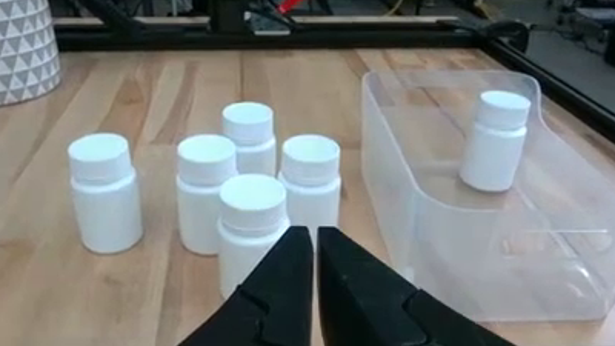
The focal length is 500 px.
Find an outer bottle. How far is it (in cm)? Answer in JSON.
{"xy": [102, 171], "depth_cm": 29.9}
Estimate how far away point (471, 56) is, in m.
0.72
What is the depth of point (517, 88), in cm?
38.9
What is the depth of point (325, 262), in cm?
8.9
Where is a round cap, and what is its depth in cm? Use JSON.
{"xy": [208, 149], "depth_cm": 30.5}
